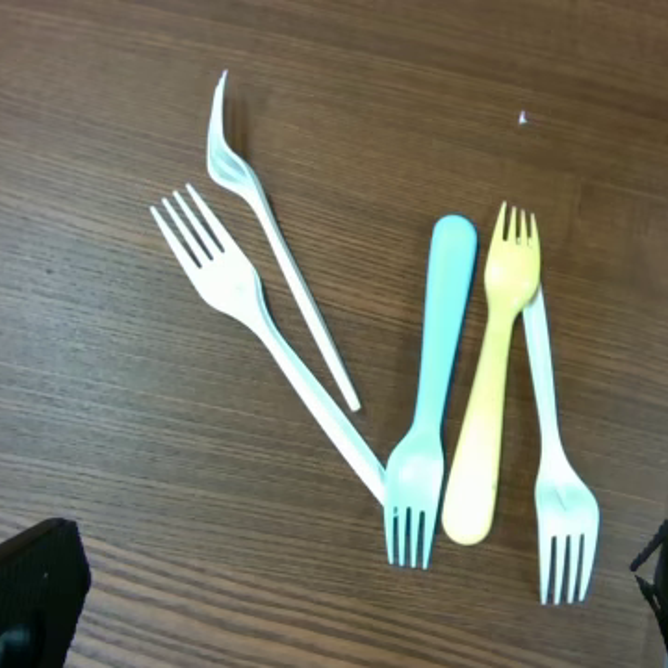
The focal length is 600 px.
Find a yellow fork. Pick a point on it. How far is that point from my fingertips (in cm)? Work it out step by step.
Where the fingertips would meet: at (368, 548), depth: about 9.5 cm
Yellow fork: at (511, 268), depth: about 28.2 cm
Forward = object depth - fingertip depth = 28.2 - 9.5 = 18.7 cm
Right of the fingertips: about 6.5 cm
Down from the fingertips: about -6.5 cm
Total distance = sqrt(forward^2 + right^2 + down^2) = sqrt(18.7^2 + 6.5^2 + (-6.5)^2) = 20.8 cm
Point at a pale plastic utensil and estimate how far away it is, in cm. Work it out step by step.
Location: (416, 461)
Edge pixels: (400, 565), (453, 215)
Size in the image = sqrt((453 - 400)^2 + (565 - 215)^2) = 354 px
Actual size: about 16.0 cm
Depth = focal length * actual size / size in the image = 600 * 16.0 / 354 = 27.1 cm
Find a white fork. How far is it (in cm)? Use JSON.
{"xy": [565, 500], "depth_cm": 26.3}
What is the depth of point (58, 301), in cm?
26.4
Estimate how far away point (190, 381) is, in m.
0.263
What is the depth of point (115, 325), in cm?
26.5
